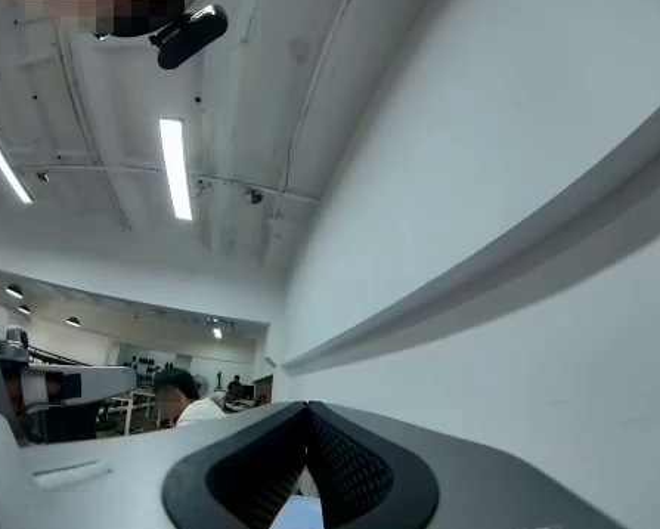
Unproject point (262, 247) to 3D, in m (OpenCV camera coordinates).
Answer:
(-1.075, -0.284, 3.434)

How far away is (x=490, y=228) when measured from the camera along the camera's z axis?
0.542m

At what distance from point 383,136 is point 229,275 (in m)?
2.943

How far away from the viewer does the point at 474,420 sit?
0.543 metres

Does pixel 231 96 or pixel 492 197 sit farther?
pixel 231 96

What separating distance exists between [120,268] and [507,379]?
4218mm

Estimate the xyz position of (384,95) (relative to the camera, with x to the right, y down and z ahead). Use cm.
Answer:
(39.1, -117.8, 136.3)

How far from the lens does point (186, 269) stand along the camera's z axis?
3032 mm

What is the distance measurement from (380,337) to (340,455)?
118.1 centimetres

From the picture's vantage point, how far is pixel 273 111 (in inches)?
70.99

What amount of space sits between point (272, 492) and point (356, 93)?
82.20 inches

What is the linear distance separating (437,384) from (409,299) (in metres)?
0.350

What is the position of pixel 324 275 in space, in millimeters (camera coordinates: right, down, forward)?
(-48, 89, 1817)

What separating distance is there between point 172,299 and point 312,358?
7.400 ft

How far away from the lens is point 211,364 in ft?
15.762

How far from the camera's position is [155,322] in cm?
470.5

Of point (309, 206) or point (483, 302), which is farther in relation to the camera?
point (309, 206)

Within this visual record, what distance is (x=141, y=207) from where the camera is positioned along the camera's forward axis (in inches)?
107.03

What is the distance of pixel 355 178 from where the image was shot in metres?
1.611

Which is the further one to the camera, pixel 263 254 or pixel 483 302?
pixel 263 254

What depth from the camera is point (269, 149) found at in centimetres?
212.4

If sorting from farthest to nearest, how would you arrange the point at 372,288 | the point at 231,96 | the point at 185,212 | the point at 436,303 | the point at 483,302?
the point at 185,212 > the point at 231,96 > the point at 372,288 > the point at 436,303 > the point at 483,302

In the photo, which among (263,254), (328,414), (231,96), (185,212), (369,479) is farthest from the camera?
(263,254)
